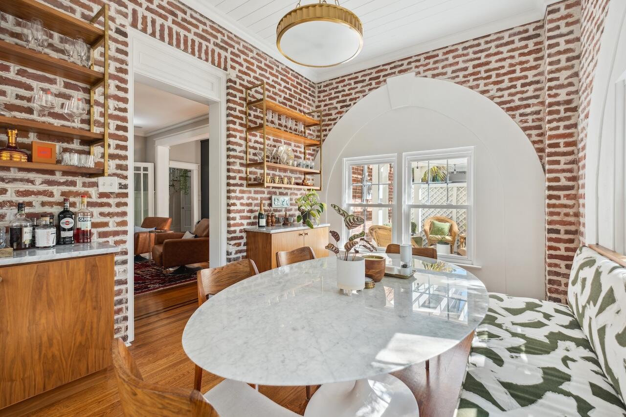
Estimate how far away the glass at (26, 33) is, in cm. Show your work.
Edges: (24, 20), (28, 47)
True size ≈ 15.9 cm
Size in the image = √((28 − 24)² + (47 − 20)²) = 27 px
Focal length ≈ 260 px
Distance from the camera = focal length × true size ÷ size in the image = 260 × 15.9 ÷ 27 = 153.1 cm
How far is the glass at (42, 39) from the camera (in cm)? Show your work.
Edges: (45, 28), (39, 51)
True size ≈ 14.0 cm
Size in the image = √((45 − 39)² + (51 − 28)²) = 24 px
Distance from the camera = focal length × true size ÷ size in the image = 260 × 14.0 ÷ 24 = 151.7 cm
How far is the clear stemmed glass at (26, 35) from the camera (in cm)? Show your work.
Edges: (24, 20), (28, 47)
True size ≈ 16.1 cm
Size in the image = √((28 − 24)² + (47 − 20)²) = 27 px
Distance from the camera = focal length × true size ÷ size in the image = 260 × 16.1 ÷ 27 = 155.0 cm
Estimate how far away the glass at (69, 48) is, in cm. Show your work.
Edges: (67, 37), (69, 61)
True size ≈ 15.2 cm
Size in the image = √((69 − 67)² + (61 − 37)²) = 24 px
Distance from the camera = focal length × true size ÷ size in the image = 260 × 15.2 ÷ 24 = 164.7 cm
